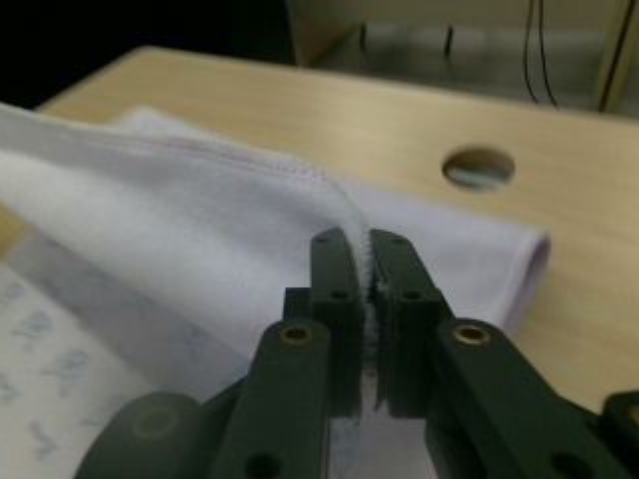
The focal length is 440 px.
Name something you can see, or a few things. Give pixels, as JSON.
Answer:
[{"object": "hem", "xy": [226, 152]}]

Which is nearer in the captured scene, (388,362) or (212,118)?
(388,362)

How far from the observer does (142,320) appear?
0.271 metres

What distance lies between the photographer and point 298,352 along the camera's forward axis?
6.5 centimetres

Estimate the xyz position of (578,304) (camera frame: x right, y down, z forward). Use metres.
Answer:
(0.135, 0.034, 0.225)

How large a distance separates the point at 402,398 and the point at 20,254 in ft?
1.216

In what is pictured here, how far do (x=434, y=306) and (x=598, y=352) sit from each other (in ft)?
0.580

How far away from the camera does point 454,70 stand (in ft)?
5.505

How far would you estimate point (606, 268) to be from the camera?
23.5 cm

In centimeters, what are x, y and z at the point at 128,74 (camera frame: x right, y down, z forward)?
(-25.7, -22.2, 58.0)

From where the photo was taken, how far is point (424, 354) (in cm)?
7.8

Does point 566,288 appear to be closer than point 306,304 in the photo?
No

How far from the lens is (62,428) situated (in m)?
0.236

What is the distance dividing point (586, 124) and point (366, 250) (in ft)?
0.959

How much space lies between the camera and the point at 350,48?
2003 millimetres

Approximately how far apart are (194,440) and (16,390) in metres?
0.276

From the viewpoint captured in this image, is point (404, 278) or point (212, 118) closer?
point (404, 278)

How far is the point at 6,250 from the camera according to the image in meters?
0.373
